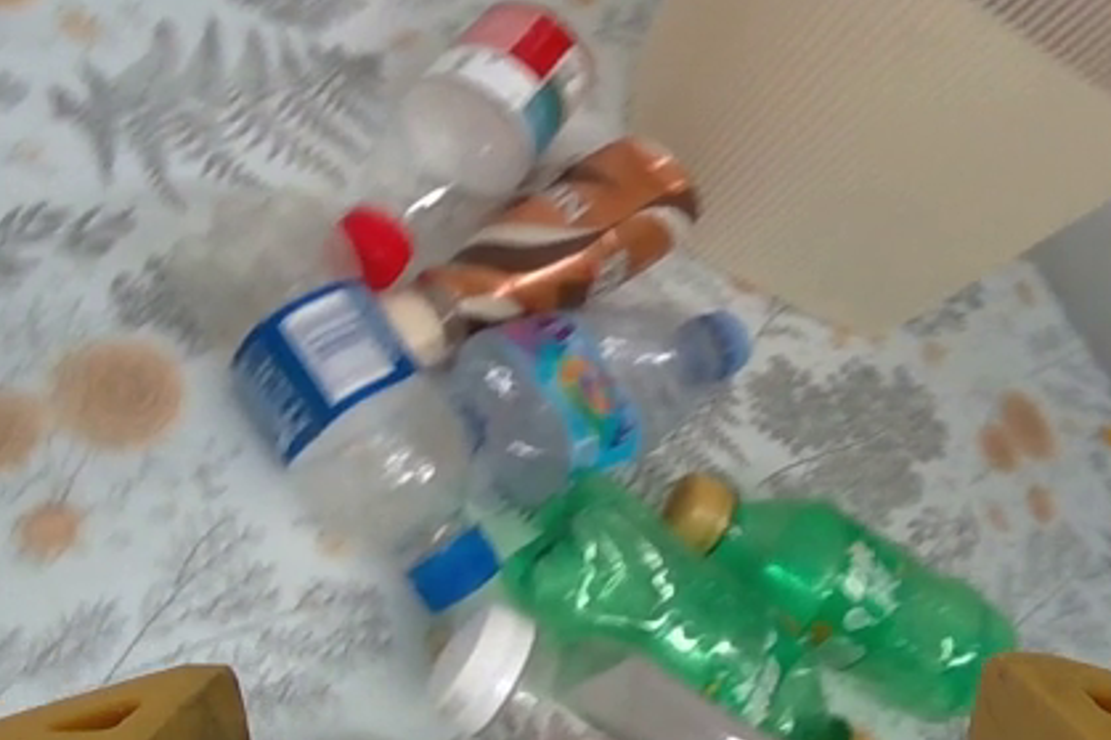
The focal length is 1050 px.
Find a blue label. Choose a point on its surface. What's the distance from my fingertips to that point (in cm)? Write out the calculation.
Where the fingertips would meet: pixel (608, 713), depth ≈ 9.3 cm
Blue label: pixel (324, 351), depth ≈ 34.3 cm
Forward = object depth - fingertip depth = 34.3 - 9.3 = 25.0 cm
Right of the fingertips ≈ -8.8 cm
Down from the fingertips ≈ -2.6 cm
Total distance = √(forward² + right² + down²) = √(25.0² + (-8.8)² + (-2.6)²) = 26.6 cm
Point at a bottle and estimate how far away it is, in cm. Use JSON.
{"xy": [584, 733], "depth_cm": 32.8}
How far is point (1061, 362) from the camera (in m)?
0.693
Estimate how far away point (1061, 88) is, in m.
0.434
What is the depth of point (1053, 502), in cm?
60.7
